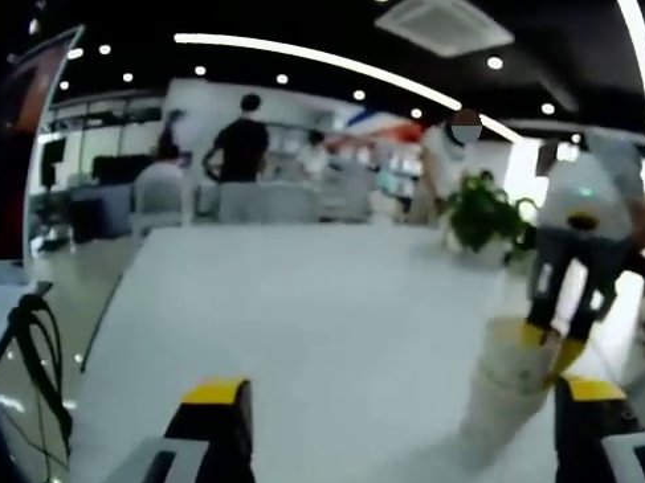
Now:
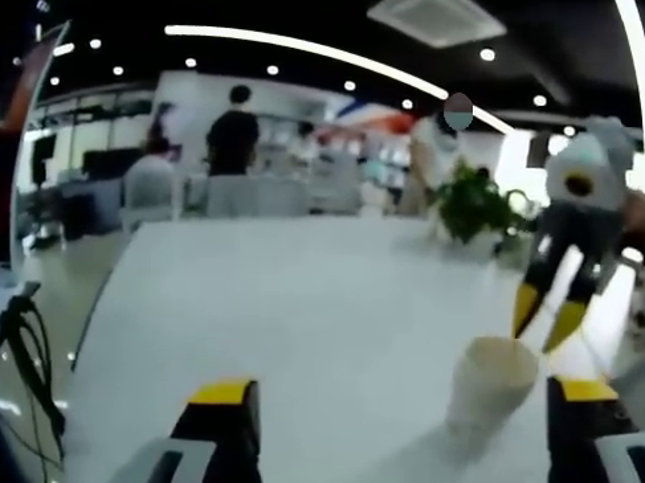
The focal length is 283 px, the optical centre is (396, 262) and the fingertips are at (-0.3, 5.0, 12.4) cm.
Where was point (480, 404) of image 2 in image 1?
[494, 410]
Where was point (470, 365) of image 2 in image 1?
[485, 369]
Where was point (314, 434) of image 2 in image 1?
[322, 436]
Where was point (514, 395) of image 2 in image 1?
[528, 403]
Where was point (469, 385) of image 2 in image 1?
[484, 389]
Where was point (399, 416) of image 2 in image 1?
[411, 420]
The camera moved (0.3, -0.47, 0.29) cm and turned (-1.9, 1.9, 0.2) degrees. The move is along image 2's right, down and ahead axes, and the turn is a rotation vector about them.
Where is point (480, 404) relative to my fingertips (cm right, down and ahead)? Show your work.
Same point in image 1: (494, 410)
Lens distortion: too large to triangulate
Depth by eye ≈ 21.0 cm
Right of the camera ≈ 7.1 cm
Down from the camera ≈ 12.0 cm
Offset = (right, down, depth) - fingertips = (7.1, 12.0, 21.0) - (-0.3, 5.0, 12.4) = (7.4, 7.0, 8.6) cm
Would closing now pinch that exact spot? no
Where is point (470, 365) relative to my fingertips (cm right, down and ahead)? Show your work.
Same point in image 1: (485, 369)
Lens distortion: small
With the camera's turn undone = (485, 369) rotated by (1.9, -1.9, -0.2) degrees = (474, 357)
Disparity in y = 357 - 365 = -8 px, too small to triangulate
Depth by eye ≈ 22.0 cm
Right of the camera ≈ 6.2 cm
Down from the camera ≈ 8.6 cm
Offset = (right, down, depth) - fingertips = (6.2, 8.6, 22.0) - (-0.3, 5.0, 12.4) = (6.5, 3.6, 9.6) cm
Would closing now pinch that exact spot? no
